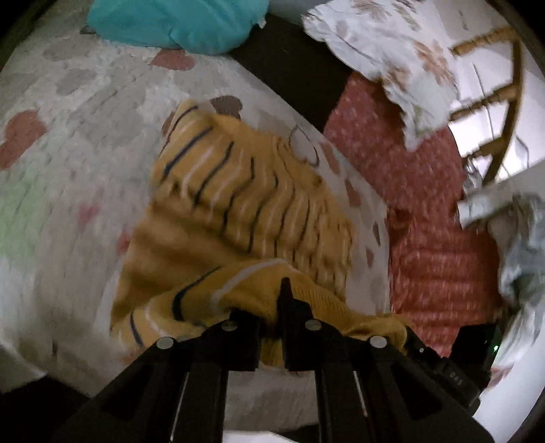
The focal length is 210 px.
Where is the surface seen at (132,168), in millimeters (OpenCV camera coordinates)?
(-165, -71, 202)

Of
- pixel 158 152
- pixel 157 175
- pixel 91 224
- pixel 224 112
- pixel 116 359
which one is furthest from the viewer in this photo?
pixel 224 112

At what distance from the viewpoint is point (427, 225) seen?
69.2 centimetres

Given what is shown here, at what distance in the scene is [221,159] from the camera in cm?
25.4

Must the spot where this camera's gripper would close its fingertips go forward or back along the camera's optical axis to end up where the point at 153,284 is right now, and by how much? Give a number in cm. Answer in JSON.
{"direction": "forward", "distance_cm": 5.3}

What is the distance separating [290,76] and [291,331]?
22.76 inches

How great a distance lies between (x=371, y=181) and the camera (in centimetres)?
69.1

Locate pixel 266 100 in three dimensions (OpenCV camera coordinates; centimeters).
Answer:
(-1.0, -30.4, 42.8)

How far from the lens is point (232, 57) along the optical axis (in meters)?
0.403

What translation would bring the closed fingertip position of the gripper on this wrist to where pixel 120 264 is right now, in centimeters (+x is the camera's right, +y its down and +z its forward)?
(-14.8, 0.0, 3.4)

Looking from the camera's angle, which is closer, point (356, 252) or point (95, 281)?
point (95, 281)

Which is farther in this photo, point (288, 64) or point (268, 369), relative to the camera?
point (288, 64)

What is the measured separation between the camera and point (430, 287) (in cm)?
56.8

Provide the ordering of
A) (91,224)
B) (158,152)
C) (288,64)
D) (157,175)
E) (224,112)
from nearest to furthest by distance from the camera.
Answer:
(91,224)
(157,175)
(158,152)
(224,112)
(288,64)

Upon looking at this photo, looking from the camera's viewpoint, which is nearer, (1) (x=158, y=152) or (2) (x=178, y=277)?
(2) (x=178, y=277)

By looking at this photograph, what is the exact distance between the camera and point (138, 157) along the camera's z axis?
0.212 m

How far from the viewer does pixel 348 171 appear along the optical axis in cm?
60.4

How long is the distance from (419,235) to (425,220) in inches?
3.26

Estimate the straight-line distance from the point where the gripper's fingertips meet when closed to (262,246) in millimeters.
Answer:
145

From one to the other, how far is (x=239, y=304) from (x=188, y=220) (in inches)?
6.12

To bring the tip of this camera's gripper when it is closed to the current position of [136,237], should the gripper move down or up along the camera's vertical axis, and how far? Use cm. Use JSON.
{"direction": "up", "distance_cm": 2.6}

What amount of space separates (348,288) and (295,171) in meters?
0.280

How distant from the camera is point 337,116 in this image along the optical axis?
20.77 inches

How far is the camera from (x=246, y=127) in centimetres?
32.8

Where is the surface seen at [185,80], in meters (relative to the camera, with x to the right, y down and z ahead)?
(-0.155, -0.267, 0.285)

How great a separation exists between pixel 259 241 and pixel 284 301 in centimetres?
17.3

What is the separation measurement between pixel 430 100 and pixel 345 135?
0.966 ft
